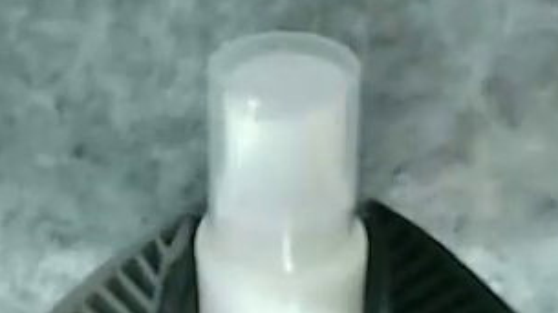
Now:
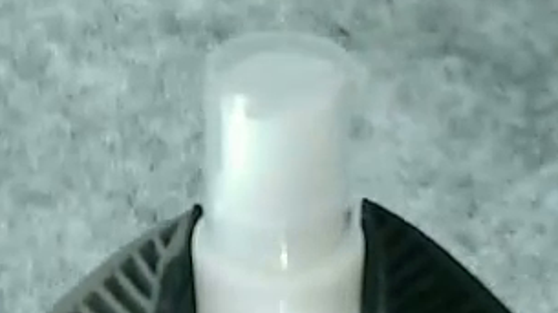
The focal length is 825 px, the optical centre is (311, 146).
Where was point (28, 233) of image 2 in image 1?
out of view
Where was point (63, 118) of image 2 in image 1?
out of view
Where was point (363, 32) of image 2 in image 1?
out of view
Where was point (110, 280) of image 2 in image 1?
on the gripper
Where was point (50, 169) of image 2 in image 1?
out of view
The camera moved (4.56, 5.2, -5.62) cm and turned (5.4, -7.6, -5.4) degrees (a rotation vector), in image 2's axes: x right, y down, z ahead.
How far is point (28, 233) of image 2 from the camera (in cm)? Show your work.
Match in image 1: out of view, so can't triangulate
Depth by eye ≈ 20.2 cm
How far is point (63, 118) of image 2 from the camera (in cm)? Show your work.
Match in image 1: out of view, so can't triangulate
Depth by eye ≈ 18.7 cm
